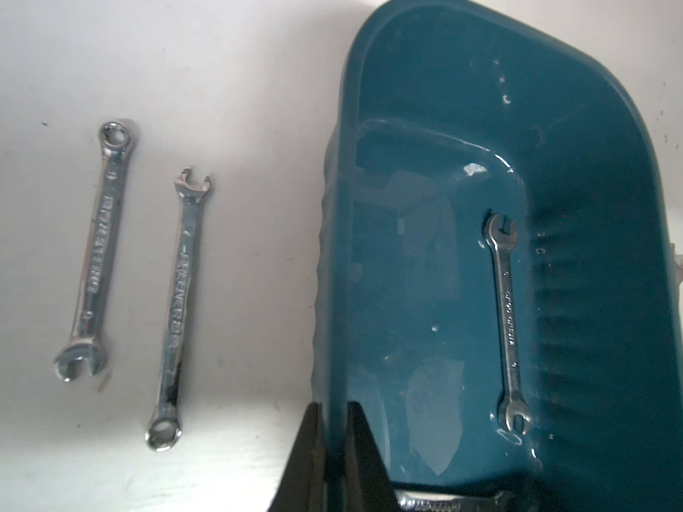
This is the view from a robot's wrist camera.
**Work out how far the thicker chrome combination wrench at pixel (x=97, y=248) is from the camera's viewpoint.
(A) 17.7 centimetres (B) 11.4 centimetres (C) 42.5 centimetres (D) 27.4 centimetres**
B

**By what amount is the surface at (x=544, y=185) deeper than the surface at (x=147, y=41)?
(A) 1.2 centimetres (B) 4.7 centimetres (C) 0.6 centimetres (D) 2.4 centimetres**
B

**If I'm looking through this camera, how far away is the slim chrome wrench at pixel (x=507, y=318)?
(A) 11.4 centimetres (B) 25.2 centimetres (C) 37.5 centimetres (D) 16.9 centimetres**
D

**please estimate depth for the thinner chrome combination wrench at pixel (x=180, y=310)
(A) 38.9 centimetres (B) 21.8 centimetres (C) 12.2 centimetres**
C

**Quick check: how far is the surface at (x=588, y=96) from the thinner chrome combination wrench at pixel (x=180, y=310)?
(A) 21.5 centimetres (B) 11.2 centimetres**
A

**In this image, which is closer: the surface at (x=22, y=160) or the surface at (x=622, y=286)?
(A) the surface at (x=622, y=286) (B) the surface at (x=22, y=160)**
B

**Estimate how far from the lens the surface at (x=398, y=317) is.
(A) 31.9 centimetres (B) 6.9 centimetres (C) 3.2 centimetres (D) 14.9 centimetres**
D

